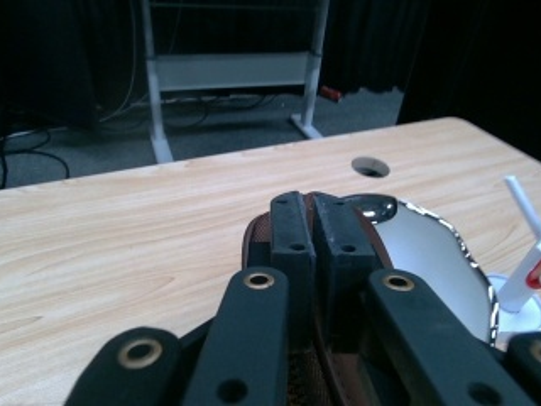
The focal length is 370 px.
how much farther the point at column 320, row 148 is than the point at column 90, row 256 ... 0.183 m
the point at column 80, row 279 distance from viewpoint ... 0.298 m
more remote of the point at column 394, row 31 and the point at column 230, row 312 ... the point at column 394, row 31
range to the point at column 271, row 107 ... 2.150 m
the point at column 185, row 119 z-depth ... 1.945 m
